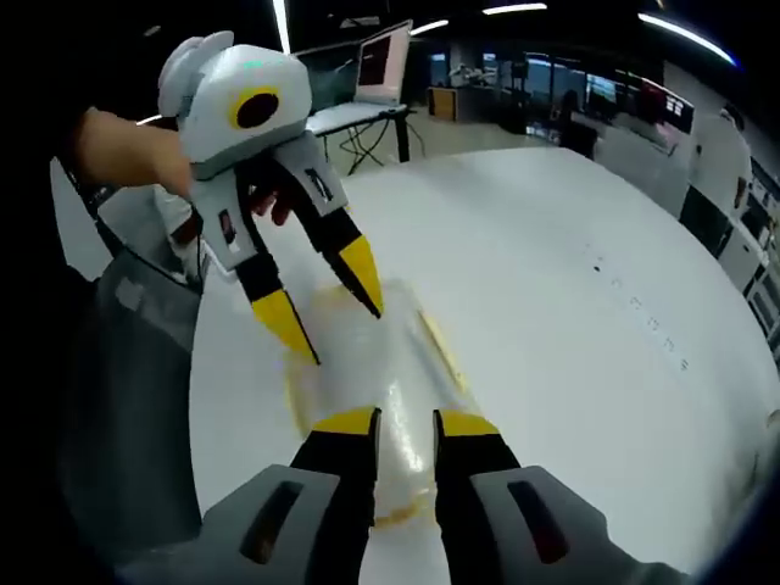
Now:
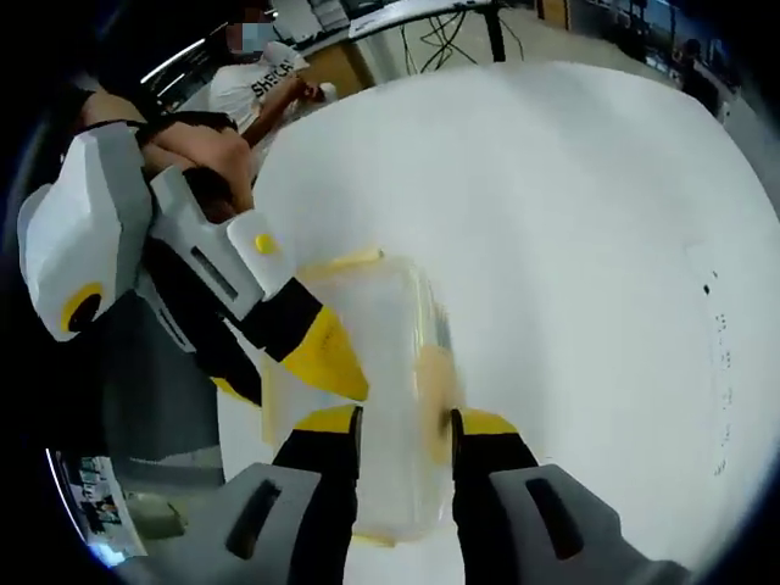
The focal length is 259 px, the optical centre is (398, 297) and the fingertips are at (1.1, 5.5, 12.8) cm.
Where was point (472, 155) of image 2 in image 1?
[402, 231]
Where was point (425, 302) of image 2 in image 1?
[414, 314]
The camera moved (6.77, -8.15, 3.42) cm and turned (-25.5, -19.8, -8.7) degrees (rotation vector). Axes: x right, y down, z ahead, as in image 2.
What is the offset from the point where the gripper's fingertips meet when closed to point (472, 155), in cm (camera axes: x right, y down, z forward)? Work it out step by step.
Match in image 1: (402, 231)
Lens distortion: too large to triangulate
Estimated depth ~ 25.1 cm
Right of the camera ~ 8.2 cm
Down from the camera ~ -15.9 cm
From the fingertips = (right, down, depth) - fingertips = (8.2, -15.9, 25.1) - (1.1, 5.5, 12.8) = (7.1, -21.4, 12.3) cm
Would closing now pinch that exact spot? no
